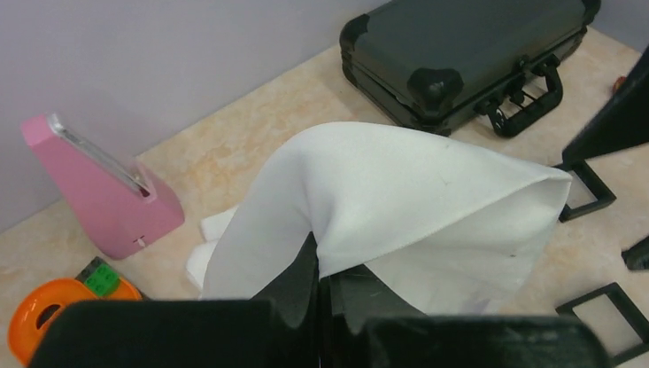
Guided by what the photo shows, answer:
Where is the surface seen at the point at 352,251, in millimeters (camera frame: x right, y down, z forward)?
(8, 20, 111)

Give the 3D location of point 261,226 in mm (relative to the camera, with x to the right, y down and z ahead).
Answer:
(-28, 19, 168)

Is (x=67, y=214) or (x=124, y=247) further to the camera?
(x=67, y=214)

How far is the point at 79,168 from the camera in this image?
1.302 feet

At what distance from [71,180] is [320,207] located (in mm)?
377

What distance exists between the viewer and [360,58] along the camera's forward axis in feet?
1.82

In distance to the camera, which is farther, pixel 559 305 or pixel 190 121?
pixel 190 121

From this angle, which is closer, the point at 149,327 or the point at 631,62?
the point at 149,327

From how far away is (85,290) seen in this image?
0.46 metres

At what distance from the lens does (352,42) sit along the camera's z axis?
0.55 m

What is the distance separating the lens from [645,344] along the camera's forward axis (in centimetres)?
38.4

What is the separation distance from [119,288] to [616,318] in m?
0.57

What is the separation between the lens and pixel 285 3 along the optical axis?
0.58m

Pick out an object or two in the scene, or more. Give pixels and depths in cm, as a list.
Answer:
- pink wedge [97, 188]: 42.2 cm
- cloth [389, 188]: 12.6 cm

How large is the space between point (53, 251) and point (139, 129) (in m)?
0.20

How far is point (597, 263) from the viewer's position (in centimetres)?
44.4

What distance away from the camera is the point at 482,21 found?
527mm

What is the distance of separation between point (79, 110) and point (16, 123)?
69 millimetres
